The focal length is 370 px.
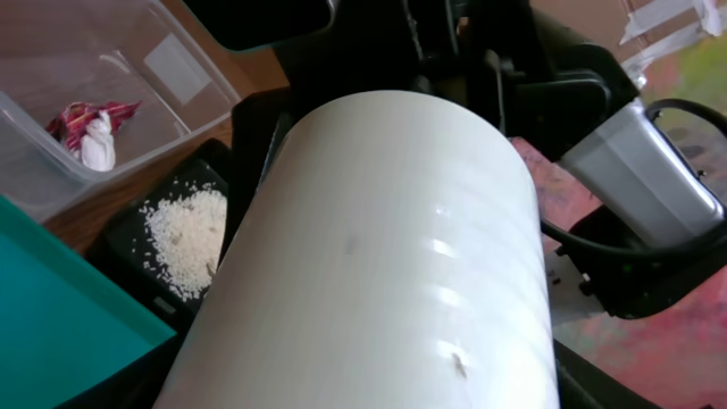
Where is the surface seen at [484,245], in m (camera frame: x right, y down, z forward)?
(0.022, 0.007, 0.067)

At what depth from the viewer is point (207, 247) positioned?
467 millimetres

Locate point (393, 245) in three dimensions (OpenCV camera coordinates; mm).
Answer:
(5, 7, 61)

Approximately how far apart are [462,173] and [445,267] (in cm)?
2.2

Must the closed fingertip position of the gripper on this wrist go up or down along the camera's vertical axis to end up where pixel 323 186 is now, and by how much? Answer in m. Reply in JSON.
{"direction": "up", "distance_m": 0.037}

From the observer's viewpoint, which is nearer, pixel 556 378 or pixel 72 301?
pixel 556 378

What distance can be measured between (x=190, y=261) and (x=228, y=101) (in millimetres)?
250

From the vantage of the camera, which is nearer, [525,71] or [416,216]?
[416,216]

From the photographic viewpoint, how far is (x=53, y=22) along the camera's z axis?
1.256 ft

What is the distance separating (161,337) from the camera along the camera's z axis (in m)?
0.349

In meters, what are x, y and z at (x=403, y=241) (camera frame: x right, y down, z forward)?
(0.007, 0.006, 0.062)

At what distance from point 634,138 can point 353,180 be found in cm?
24.6

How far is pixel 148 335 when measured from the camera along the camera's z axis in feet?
1.129

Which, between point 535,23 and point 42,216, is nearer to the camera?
point 535,23

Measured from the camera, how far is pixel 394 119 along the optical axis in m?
0.081

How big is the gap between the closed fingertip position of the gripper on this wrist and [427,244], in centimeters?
4.4

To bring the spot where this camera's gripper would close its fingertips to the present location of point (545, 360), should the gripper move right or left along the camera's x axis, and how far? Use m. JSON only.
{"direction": "right", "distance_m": 0.034}

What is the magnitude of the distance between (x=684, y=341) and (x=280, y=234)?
4.811ft

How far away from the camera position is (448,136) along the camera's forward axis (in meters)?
0.079

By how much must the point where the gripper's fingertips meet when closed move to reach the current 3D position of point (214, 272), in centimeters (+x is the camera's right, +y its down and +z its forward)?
(-18.5, 4.9, 36.0)

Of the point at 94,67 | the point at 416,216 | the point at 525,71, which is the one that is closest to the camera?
the point at 416,216

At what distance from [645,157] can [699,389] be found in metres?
1.389

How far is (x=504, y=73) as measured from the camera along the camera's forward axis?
0.175 metres

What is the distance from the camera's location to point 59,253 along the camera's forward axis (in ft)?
1.022

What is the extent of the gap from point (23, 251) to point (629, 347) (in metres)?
1.430

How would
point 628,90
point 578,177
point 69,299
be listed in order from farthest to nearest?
1. point 69,299
2. point 578,177
3. point 628,90

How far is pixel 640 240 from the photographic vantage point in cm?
31.7
